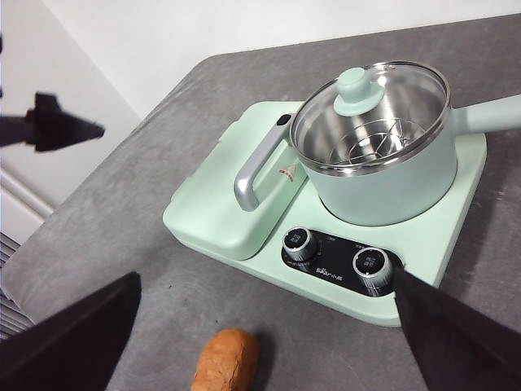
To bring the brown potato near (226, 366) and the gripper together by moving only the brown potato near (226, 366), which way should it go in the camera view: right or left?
right
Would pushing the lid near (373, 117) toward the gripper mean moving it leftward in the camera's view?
yes
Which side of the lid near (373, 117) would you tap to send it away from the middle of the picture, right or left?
left
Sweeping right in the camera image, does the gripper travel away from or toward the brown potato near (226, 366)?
away from
